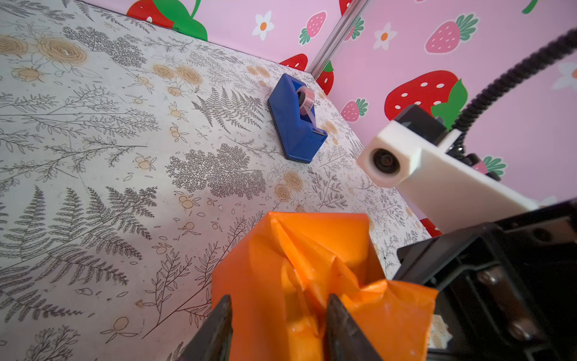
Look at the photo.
Would you say the blue tape dispenser is wider than 4 cm? Write 1 for yes and 0 for no.
1
Give an estimate of the overall length of the blue tape dispenser.
Approximately 16.5 cm.
What's the range from the camera to the orange sheet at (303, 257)?
Approximately 10.4 cm.
